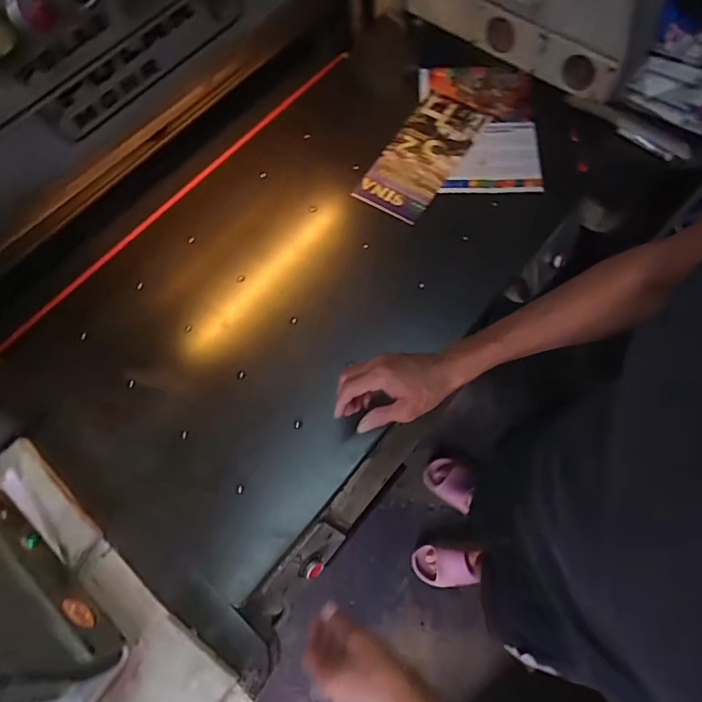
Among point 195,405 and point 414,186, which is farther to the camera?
point 414,186

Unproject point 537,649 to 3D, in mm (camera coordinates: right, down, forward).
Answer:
(230, 366, 550)

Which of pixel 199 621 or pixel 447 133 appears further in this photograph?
pixel 447 133

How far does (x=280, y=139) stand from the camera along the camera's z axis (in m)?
0.848

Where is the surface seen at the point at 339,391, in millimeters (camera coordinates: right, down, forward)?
(-12, 48, 537)

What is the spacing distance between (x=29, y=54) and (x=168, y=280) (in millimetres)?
444

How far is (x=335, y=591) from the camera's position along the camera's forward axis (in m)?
1.365

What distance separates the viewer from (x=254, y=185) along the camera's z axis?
0.827 meters

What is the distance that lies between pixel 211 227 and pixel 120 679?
2.149ft

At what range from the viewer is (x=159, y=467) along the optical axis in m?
0.633

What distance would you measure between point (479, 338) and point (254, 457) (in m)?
0.349

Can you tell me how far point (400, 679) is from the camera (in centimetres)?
44.1

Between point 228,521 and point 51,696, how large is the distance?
0.261 metres

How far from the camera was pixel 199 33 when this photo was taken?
55.8cm

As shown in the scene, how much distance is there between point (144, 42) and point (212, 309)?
0.362 metres

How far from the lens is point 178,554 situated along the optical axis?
597mm

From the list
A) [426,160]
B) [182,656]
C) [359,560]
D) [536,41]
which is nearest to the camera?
[182,656]

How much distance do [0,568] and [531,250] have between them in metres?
0.817

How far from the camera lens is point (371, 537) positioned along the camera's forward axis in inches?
54.16

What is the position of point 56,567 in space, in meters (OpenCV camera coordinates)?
(-0.306, 0.225, 0.483)

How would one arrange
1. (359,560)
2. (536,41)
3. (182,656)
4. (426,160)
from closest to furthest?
(182,656), (536,41), (426,160), (359,560)

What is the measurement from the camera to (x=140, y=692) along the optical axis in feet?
1.699

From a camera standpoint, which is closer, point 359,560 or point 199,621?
point 199,621
